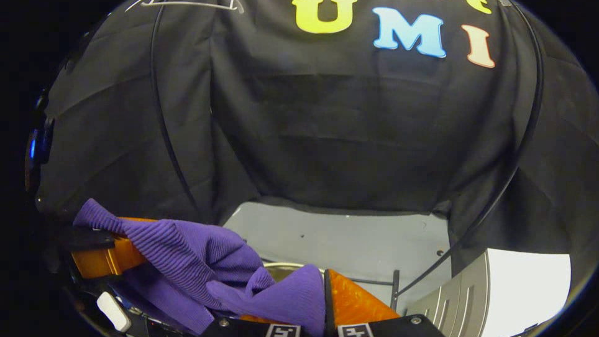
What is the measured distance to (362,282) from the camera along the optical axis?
90.0 centimetres

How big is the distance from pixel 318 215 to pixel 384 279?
685 millimetres

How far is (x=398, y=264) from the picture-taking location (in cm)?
96.7

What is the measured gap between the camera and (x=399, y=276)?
0.89 metres

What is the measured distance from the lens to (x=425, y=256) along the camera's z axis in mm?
970

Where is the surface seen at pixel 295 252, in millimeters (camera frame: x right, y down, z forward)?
(-35, 600, 1157)

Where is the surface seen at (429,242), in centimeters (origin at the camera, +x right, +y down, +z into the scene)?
(86.4, 56.1, 104.8)

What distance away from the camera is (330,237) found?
1.22 metres

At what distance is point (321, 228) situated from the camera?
1.29 m

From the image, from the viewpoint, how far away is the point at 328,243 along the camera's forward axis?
46.71 inches

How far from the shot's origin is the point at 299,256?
3.711 feet

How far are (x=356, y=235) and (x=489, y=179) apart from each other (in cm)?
94.8

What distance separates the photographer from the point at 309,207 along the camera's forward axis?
1.42 metres

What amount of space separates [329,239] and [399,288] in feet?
1.90

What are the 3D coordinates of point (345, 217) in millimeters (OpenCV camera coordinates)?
(320, 391, 1342)

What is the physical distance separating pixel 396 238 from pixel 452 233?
426mm
